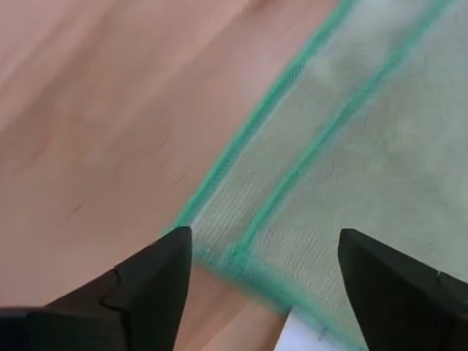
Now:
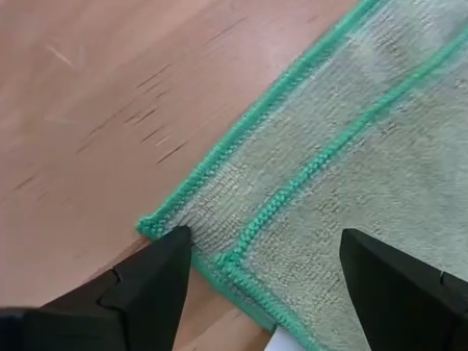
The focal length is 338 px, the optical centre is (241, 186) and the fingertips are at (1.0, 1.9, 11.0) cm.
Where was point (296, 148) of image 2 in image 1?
[277, 161]
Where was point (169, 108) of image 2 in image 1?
[174, 140]
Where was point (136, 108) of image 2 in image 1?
[150, 144]
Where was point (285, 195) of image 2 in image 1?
[275, 198]
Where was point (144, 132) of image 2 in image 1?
[158, 163]
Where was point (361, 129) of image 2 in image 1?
[329, 136]
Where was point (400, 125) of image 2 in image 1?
[363, 127]
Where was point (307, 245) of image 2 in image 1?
[305, 232]
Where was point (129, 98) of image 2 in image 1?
[143, 138]
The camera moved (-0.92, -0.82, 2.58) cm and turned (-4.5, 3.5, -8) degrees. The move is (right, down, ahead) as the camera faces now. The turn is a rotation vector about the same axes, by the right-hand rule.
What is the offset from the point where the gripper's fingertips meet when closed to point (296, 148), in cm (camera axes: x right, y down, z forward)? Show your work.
Same point in image 1: (277, 161)
Lens distortion: small
With the camera's turn undone = (277, 161) rotated by (4.5, -3.5, 8) degrees = (261, 138)
Parallax in x = 261 - 296 = -35 px
Pixels from centre = 261 - 241 = 20 px
Depth = (focal length * move right - pixels from centre * move ahead) / parallax = (338 * (-0.92) - 20 * 2.58) / (-35) = (-310.96 - 51.6) / (-35) = -362.56 / (-35) = 10.4 cm
Right of the camera = (x - centre x) * depth / focal length = (296 - 241) * 10.4 / 338 = 1.7 cm
Down from the camera = (y - centre y) * depth / focal length = (148 - 186) * 10.4 / 338 = -1.2 cm
From the fingertips = (right, down, depth) - fingertips = (1.7, -1.2, 10.4) - (1.0, 1.9, 11.0) = (0.7, -3.1, -0.6) cm
Between the fingers? no
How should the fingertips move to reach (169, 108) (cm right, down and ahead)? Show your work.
Same point in image 1: (174, 140)
Lens distortion: small
With the camera's turn undone = (174, 140) rotated by (4.5, -3.5, 8) degrees = (160, 101)
Parallax in x = 160 - 169 = -9 px, too small to triangulate
Estimated depth ≈ 9.8 cm
Right of the camera = (x - centre x) * depth / focal length = (169 - 241) * 9.8 / 338 = -2.1 cm
Down from the camera = (y - centre y) * depth / focal length = (108 - 186) * 9.8 / 338 = -2.3 cm
From the fingertips = (right, down, depth) - fingertips = (-2.1, -2.3, 9.8) - (1.0, 1.9, 11.0) = (-3.1, -4.2, -1.2) cm
Between the fingers? no
